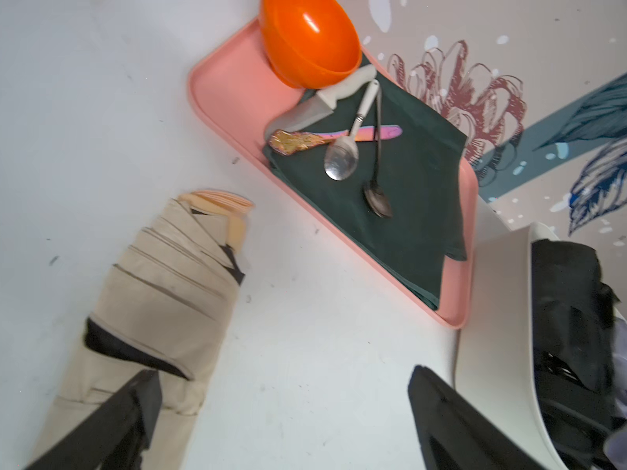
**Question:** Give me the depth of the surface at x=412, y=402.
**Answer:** The depth of the surface at x=412, y=402 is 101 mm.

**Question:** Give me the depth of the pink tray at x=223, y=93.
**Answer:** The depth of the pink tray at x=223, y=93 is 240 mm.

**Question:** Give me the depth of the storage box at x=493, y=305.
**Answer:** The depth of the storage box at x=493, y=305 is 315 mm.

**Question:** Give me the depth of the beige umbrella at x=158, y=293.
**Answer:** The depth of the beige umbrella at x=158, y=293 is 131 mm.

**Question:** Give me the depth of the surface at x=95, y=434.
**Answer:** The depth of the surface at x=95, y=434 is 60 mm.

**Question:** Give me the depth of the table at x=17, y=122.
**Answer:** The depth of the table at x=17, y=122 is 149 mm.

